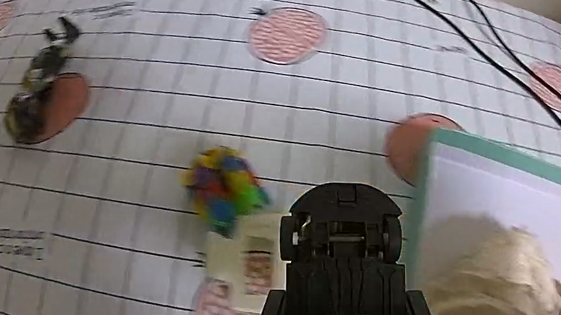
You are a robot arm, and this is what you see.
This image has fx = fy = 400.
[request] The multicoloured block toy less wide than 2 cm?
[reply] no
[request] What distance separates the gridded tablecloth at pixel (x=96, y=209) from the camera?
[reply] about 22.7 cm
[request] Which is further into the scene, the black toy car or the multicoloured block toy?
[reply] the multicoloured block toy
